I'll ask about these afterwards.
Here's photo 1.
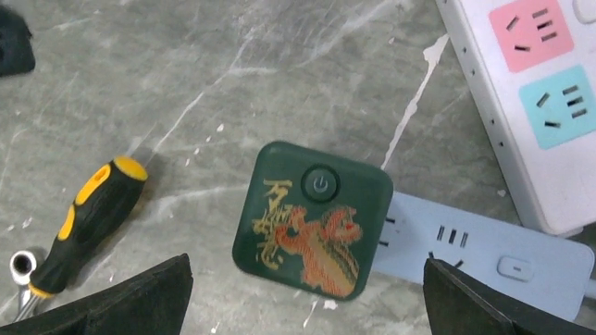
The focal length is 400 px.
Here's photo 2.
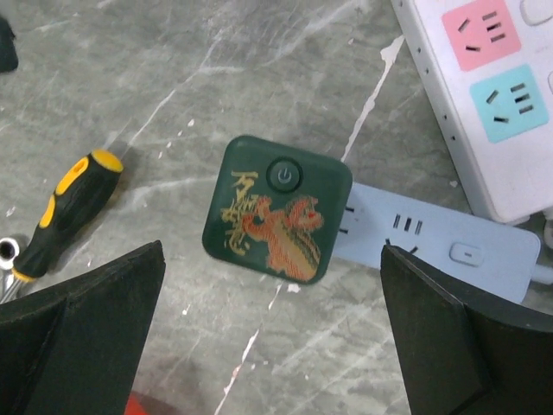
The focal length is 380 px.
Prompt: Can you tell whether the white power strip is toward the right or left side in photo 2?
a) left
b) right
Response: b) right

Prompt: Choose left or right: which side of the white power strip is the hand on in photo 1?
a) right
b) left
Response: b) left

